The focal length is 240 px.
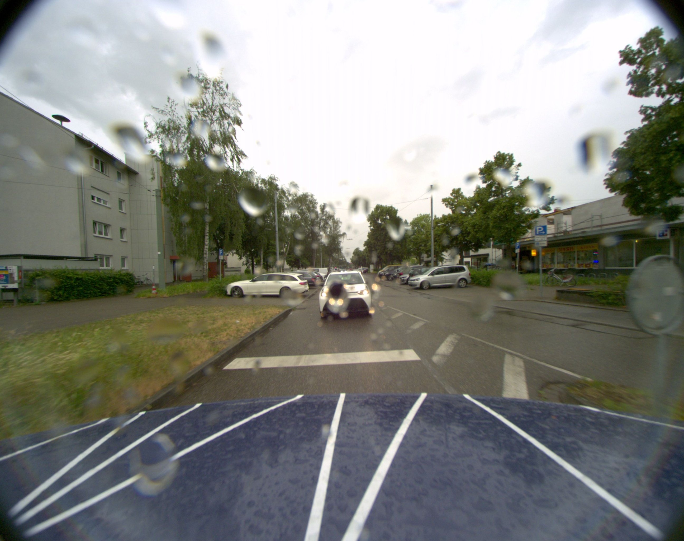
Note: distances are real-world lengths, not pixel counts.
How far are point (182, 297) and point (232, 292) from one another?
3.40 metres

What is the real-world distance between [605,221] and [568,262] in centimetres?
508

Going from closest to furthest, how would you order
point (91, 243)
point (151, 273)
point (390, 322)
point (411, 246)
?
point (390, 322) → point (91, 243) → point (151, 273) → point (411, 246)

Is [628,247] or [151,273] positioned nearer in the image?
[628,247]

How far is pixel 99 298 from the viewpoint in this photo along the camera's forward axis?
1412 centimetres

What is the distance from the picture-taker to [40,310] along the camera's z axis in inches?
409

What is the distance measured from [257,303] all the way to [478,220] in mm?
20530

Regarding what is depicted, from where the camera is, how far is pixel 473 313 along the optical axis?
876 centimetres

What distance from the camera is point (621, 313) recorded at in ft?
24.9

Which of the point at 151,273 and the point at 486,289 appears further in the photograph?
the point at 151,273

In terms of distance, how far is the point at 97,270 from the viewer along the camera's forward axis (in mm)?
15070

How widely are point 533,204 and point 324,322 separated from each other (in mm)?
20424

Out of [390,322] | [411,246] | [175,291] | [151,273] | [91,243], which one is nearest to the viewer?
[390,322]

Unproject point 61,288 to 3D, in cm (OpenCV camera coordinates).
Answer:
(-1421, 75, 1211)

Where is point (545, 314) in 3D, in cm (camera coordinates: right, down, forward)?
(687, 139, 816)

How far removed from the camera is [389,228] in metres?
41.3

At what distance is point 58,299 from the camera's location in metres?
12.0

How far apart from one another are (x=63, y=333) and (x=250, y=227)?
2696 centimetres

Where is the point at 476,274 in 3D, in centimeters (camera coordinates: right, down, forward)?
(1030, 8, 1851)

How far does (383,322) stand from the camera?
7370 mm

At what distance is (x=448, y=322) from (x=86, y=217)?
25.7 meters

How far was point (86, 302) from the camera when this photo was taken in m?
13.0

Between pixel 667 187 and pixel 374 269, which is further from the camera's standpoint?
pixel 374 269
